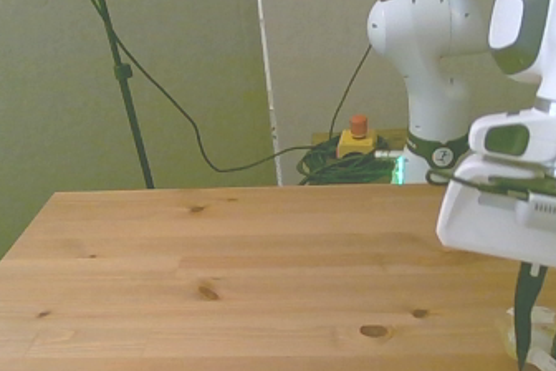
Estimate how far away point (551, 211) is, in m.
0.49
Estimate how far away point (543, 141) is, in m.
0.46
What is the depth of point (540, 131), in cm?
45.8
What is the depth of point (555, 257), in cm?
49.6
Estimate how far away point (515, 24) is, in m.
0.49
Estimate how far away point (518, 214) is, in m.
0.50
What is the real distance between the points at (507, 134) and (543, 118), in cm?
2.8
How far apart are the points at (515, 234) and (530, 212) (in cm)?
2.0
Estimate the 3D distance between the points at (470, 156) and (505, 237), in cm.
7.0
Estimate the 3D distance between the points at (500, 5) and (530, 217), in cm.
17.5
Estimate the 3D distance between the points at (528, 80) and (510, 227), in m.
0.13
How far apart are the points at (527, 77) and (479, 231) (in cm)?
13.6
